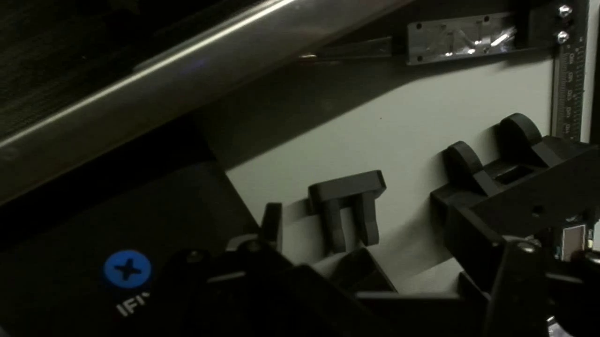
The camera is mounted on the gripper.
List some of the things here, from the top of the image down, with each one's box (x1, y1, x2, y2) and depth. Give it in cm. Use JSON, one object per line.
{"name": "black plastic bracket", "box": [515, 0, 586, 48], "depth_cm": 17.7}
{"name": "black plastic bracket", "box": [431, 114, 600, 292], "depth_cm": 17.8}
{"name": "black iFixit box", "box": [0, 119, 258, 337], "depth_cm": 16.4}
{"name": "black plastic bracket", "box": [308, 170, 386, 253], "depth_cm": 18.4}
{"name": "black plastic bracket", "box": [330, 247, 397, 293], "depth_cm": 19.4}

